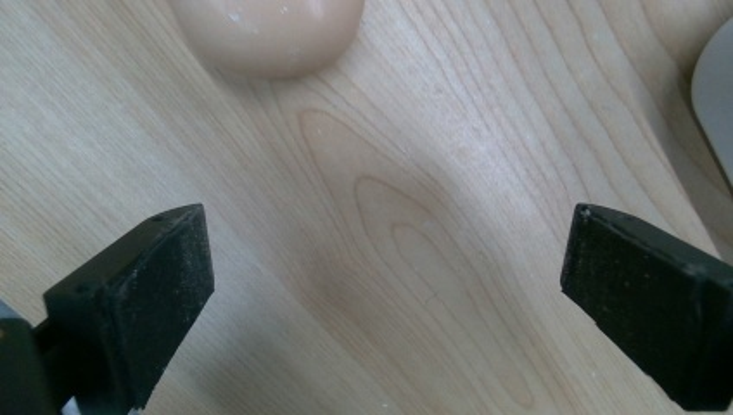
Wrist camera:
The soap located at (268, 33) is at a depth of 10.2 centimetres.
The spot at (407, 286) has a depth from the camera of 14.3 centimetres.
The vector from the spot at (298, 184) to the soap located at (268, 33) has a length of 4.9 centimetres.
The camera's distance to the spot at (400, 331) is greater than its distance to the spot at (439, 89) by 2.0 centimetres.
